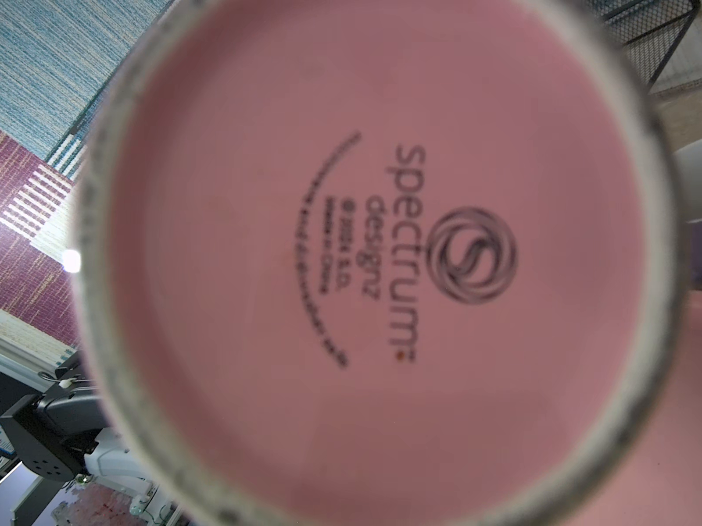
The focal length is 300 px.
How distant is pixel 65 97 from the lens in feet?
1.89

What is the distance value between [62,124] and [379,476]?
32.00 inches

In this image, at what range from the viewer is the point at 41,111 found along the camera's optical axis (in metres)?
0.57

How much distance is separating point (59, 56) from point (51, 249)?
337mm

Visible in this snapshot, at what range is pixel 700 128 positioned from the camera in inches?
12.81

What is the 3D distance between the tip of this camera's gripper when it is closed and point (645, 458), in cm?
26.3

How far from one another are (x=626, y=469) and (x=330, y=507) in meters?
0.30

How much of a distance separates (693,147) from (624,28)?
0.28 meters

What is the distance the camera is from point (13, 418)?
34.2 cm

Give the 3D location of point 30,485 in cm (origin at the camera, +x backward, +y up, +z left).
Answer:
(-68.5, -45.3, 69.6)

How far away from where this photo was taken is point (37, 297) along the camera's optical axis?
24.51 inches

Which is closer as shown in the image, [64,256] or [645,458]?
[645,458]

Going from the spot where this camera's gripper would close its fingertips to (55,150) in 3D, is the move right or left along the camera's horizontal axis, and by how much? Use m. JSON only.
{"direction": "left", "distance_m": 0.563}

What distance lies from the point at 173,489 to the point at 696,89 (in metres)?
0.62

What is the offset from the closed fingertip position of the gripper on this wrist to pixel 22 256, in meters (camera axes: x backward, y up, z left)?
(-0.511, 0.062, 0.641)

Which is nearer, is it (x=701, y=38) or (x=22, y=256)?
(x=701, y=38)

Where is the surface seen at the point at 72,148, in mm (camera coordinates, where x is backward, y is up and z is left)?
(-591, 207, 532)

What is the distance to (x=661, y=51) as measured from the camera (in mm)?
328

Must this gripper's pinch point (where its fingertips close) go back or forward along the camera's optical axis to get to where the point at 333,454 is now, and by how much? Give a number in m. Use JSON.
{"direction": "back", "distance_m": 0.045}

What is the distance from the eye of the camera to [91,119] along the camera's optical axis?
0.59m

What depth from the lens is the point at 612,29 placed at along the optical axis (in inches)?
15.64

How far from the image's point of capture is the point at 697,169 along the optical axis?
0.23 m

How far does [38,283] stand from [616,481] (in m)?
0.92

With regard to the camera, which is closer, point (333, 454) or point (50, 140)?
point (333, 454)

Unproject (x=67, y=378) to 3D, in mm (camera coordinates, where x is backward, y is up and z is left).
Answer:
(-368, -128, 334)

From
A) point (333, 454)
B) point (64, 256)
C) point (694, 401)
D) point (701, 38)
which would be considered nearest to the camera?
point (333, 454)

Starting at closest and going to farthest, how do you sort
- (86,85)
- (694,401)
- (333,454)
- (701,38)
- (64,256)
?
1. (333,454)
2. (694,401)
3. (701,38)
4. (86,85)
5. (64,256)
